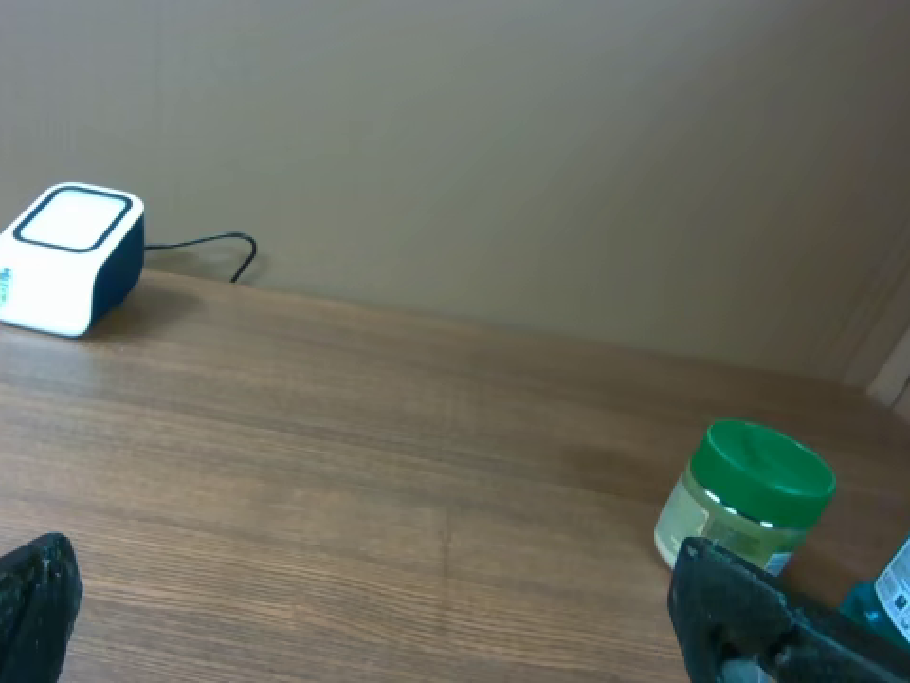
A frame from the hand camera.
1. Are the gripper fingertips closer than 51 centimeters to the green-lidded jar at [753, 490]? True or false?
True.
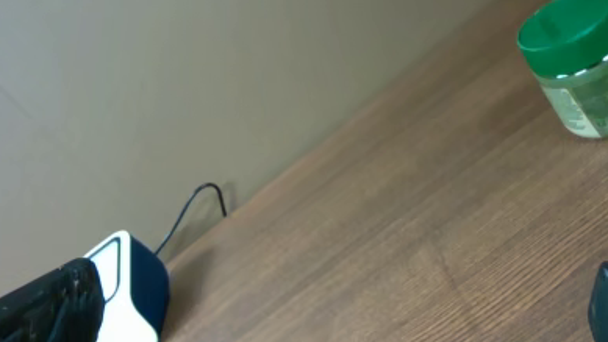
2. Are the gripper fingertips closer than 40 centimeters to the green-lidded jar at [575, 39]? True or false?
True.
